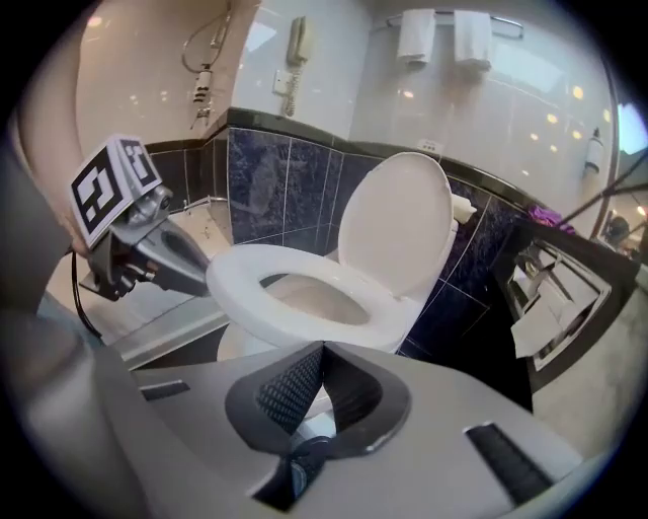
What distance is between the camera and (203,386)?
0.04m

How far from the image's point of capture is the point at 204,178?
0.67 m

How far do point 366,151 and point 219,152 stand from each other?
634 mm

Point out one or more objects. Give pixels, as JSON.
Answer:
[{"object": "seat", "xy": [254, 295]}]

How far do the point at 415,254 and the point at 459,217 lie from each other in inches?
8.66

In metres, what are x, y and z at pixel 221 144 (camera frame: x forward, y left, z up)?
(0.384, 0.356, 0.407)

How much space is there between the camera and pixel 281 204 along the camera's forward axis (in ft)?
2.03

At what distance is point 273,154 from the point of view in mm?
474

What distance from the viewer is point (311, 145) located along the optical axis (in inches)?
21.87

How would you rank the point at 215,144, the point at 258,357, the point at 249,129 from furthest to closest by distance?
1. the point at 215,144
2. the point at 249,129
3. the point at 258,357

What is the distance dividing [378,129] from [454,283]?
772 millimetres

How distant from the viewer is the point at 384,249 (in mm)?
482

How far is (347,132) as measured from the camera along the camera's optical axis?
638 millimetres

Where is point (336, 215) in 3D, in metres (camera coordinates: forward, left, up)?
(0.883, -0.065, 0.287)

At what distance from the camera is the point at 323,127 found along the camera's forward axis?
1.770 feet

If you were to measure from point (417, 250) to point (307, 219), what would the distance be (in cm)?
54.7

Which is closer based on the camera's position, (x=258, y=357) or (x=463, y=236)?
(x=258, y=357)

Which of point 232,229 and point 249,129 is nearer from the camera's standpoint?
point 249,129
